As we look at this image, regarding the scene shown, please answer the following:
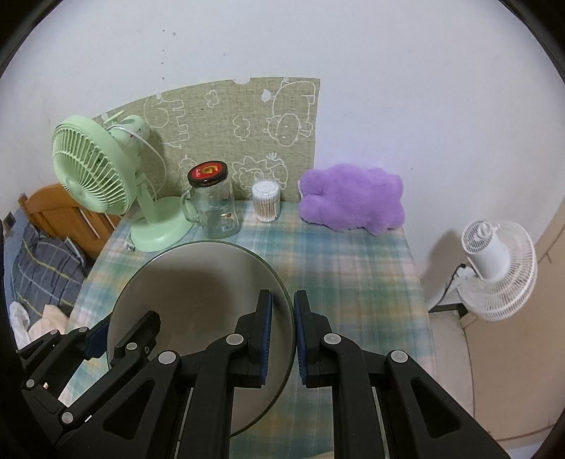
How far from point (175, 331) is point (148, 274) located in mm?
51

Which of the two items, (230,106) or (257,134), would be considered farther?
(257,134)

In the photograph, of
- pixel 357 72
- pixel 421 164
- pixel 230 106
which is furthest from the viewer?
pixel 421 164

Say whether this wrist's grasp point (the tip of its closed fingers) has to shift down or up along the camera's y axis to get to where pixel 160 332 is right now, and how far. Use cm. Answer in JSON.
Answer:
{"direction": "down", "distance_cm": 3.2}

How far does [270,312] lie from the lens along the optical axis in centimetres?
10.1

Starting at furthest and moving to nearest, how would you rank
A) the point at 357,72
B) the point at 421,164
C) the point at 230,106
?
the point at 421,164 > the point at 230,106 > the point at 357,72

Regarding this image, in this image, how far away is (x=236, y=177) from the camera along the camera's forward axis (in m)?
0.467

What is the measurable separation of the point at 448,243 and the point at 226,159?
2.291ft

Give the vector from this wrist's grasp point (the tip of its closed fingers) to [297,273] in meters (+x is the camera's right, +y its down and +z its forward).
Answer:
(0.028, 0.017, 0.237)

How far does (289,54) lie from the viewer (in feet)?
0.868

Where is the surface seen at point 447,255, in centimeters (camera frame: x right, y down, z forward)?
(57.6, 4.6, 59.1)

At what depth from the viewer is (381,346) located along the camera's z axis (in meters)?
0.273

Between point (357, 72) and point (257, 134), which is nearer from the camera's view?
point (357, 72)

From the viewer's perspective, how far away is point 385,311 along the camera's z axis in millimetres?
311

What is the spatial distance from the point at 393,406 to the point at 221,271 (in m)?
0.127

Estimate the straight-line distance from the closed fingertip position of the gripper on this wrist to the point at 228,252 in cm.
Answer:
4.6

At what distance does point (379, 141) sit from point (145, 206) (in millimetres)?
503

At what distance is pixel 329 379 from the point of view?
0.066 meters

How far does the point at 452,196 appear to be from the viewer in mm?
428

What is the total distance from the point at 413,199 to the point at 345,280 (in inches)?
11.66

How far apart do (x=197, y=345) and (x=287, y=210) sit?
36.4 cm

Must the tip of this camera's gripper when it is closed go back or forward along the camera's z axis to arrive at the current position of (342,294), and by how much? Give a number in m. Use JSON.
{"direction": "forward", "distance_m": 0.208}

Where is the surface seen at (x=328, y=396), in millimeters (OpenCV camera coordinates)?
(63, 206, 232)

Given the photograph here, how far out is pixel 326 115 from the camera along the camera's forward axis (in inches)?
13.73

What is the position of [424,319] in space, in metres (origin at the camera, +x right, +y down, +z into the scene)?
(0.244, 0.132, 0.293)

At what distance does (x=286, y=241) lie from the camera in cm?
41.5

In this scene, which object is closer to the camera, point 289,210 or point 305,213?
point 305,213
